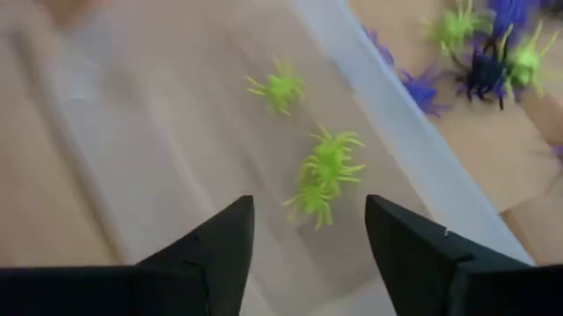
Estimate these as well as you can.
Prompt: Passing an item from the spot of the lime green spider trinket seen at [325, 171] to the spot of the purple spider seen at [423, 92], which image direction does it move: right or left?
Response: Right

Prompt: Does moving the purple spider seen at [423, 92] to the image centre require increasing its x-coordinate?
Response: No

